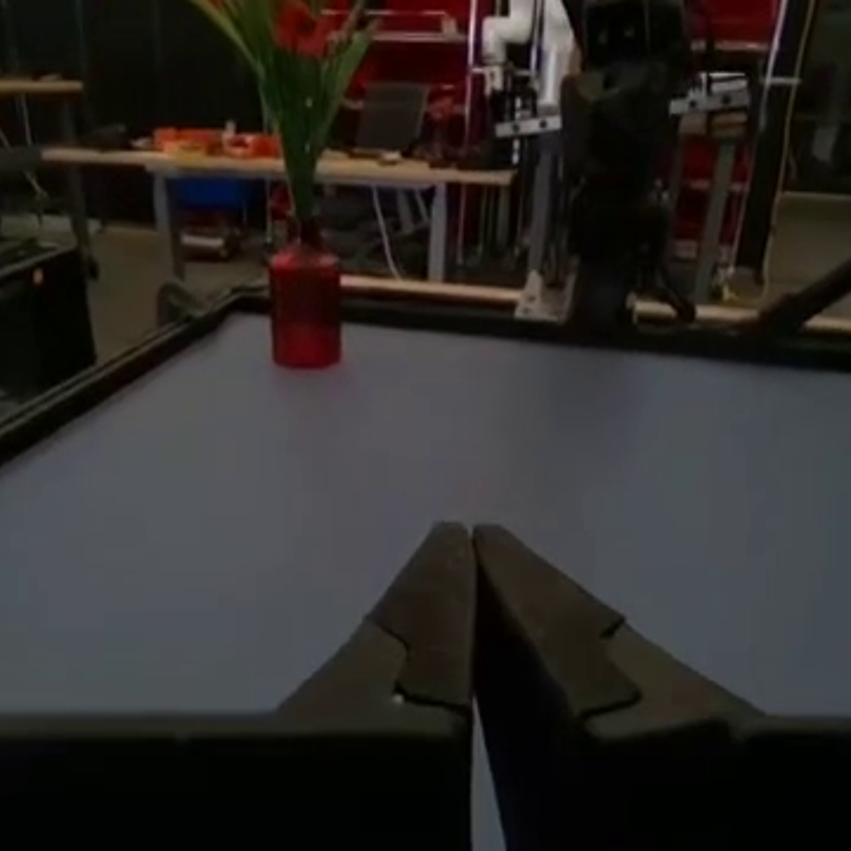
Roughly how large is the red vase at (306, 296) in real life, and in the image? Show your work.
True span ≈ 11.9 cm
Edges: (306, 221), (306, 367)
Span in pixels = 367 - 221 = 146 px
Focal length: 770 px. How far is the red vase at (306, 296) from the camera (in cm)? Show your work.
Depth = focal length × true span / span in pixels = 770 × 11.9 / 146 = 62.8 cm
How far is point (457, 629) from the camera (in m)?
0.073
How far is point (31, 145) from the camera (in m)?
3.609
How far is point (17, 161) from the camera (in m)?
3.461
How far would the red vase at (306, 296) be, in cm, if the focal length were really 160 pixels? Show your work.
Depth = focal length × true span / span in pixels = 160 × 11.9 / 146 = 13.0 cm
